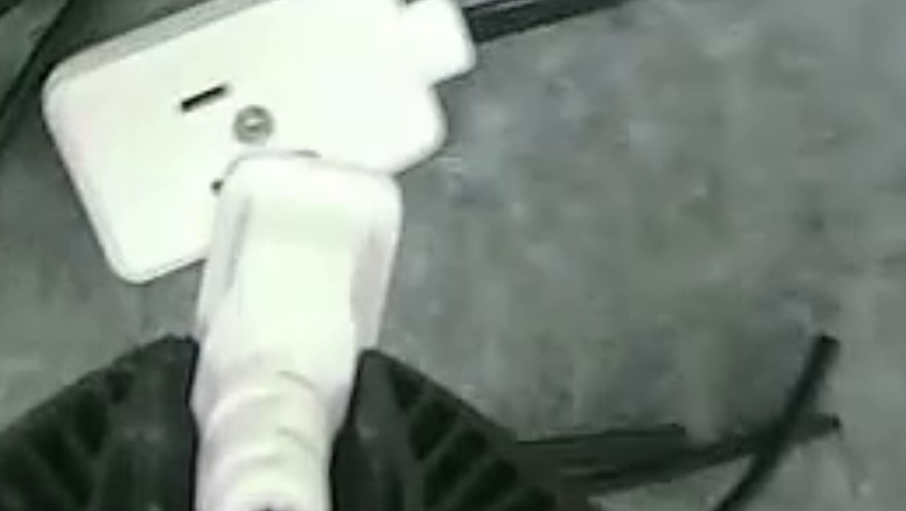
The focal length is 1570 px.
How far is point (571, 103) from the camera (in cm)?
24.4
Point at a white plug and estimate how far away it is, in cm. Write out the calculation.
Location: (316, 61)
Endpoints: (77, 184), (459, 18)
Apparent size = √((459 − 77)² + (184 − 18)²) = 417 px
True size ≈ 5.7 cm
Depth = focal length × true size ÷ apparent size = 1570 × 5.7 ÷ 417 = 21.5 cm
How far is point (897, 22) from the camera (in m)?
0.259
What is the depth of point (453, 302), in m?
0.245
